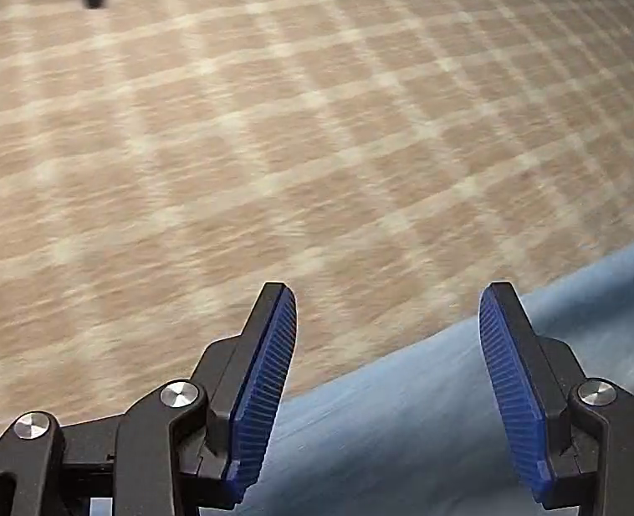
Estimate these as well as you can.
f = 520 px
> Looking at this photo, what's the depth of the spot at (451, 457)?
15.9 cm
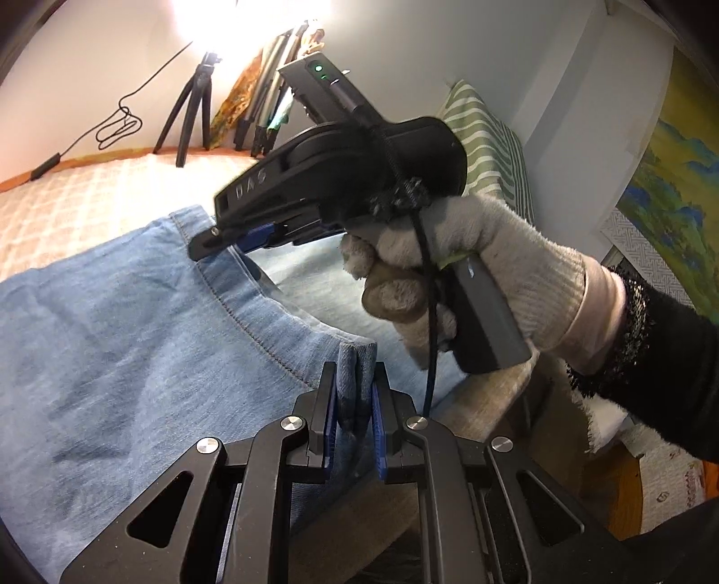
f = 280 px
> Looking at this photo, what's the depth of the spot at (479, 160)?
60.6 cm
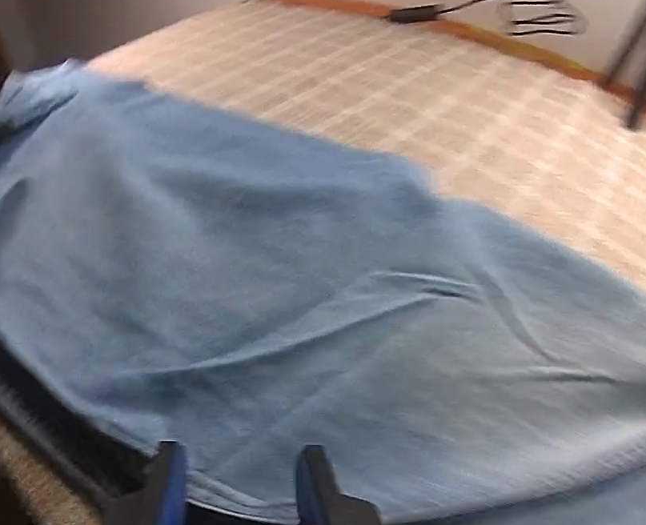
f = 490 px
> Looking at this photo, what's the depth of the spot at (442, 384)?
18.3 cm
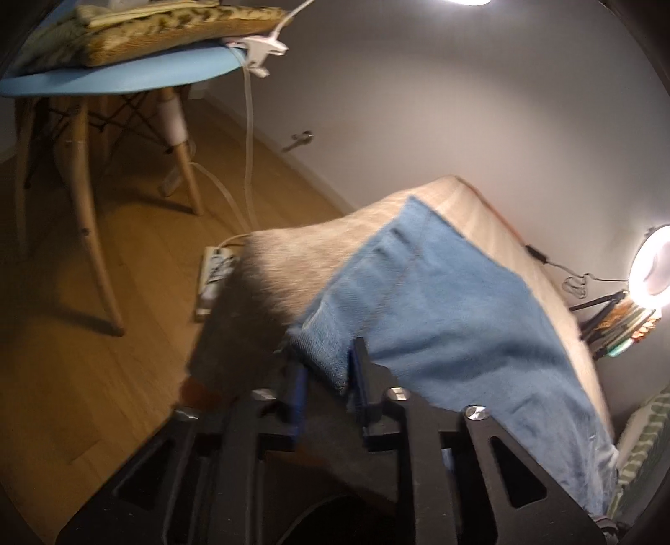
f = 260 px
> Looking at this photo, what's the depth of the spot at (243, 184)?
62.8 cm
